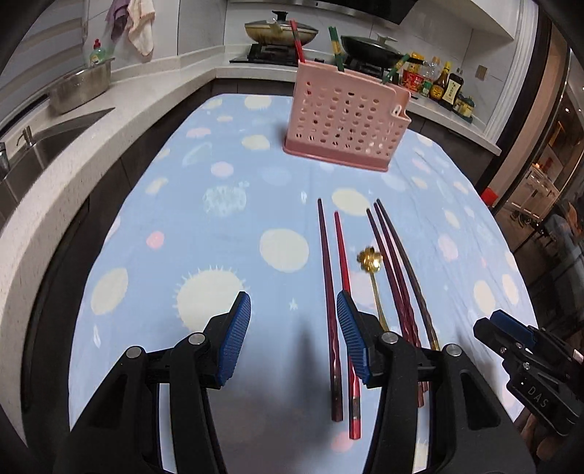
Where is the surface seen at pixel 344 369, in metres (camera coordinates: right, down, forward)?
(0.042, 0.108, 0.157)

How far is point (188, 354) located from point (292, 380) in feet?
0.37

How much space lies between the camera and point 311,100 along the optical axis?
10.43 inches

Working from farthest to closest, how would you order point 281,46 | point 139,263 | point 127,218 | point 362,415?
point 281,46
point 127,218
point 139,263
point 362,415

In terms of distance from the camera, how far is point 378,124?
0.28 metres

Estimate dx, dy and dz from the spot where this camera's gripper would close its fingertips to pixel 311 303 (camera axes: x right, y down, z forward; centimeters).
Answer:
(1.7, 2.4, 6.0)

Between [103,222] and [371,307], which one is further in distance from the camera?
[103,222]

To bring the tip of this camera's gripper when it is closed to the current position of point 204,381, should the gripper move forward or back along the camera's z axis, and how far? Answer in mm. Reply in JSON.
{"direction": "back", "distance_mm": 68}

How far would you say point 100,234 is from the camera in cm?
23.1

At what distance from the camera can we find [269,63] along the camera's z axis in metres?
0.64

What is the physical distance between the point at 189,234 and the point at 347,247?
165mm

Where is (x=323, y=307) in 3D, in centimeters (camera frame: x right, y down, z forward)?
(2.7, 6.2, 18.9)

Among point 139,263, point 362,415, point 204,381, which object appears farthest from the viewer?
point 139,263

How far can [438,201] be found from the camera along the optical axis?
33.3cm

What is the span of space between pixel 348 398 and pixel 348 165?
318mm

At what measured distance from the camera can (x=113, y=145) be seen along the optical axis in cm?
22.9

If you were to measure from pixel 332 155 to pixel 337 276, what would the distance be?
20.7 centimetres

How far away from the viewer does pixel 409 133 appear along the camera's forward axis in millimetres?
492

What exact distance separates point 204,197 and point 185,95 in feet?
1.24

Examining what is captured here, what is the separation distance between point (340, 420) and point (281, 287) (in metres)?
0.13

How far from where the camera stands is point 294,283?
200 mm

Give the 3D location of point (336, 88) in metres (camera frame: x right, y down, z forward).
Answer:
(0.058, -0.198, 0.249)

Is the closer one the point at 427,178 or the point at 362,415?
the point at 362,415

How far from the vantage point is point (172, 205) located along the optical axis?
22.9 cm

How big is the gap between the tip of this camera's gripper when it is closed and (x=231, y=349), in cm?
5.6

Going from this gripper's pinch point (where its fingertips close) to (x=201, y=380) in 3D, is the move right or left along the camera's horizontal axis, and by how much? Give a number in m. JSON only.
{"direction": "left", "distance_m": 0.031}
